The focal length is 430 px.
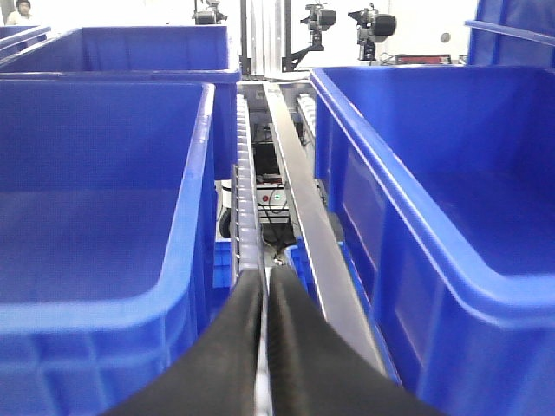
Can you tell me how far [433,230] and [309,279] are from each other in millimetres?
197

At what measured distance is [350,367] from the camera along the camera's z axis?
2.81 inches

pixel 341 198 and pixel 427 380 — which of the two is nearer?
pixel 427 380

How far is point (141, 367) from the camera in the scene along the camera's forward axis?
215 mm

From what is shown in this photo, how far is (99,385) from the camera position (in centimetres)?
21.7

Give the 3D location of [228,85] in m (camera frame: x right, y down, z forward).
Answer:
(-0.054, -0.144, 0.594)

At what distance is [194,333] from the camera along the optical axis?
0.874 feet

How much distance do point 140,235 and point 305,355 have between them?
1.574 feet

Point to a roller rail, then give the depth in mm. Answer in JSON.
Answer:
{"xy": [244, 217], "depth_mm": 590}

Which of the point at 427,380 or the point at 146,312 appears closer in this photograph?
the point at 146,312

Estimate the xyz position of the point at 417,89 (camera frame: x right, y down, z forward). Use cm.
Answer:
(21.9, -14.5, 62.6)

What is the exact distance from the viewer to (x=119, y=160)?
60.0 centimetres

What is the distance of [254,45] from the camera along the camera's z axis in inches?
95.57

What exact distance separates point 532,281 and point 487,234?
0.353m

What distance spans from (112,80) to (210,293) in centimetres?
32.3

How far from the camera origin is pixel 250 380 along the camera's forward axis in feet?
0.222

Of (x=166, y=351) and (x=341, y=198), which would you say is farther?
(x=341, y=198)

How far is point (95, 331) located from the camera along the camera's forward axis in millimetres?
198
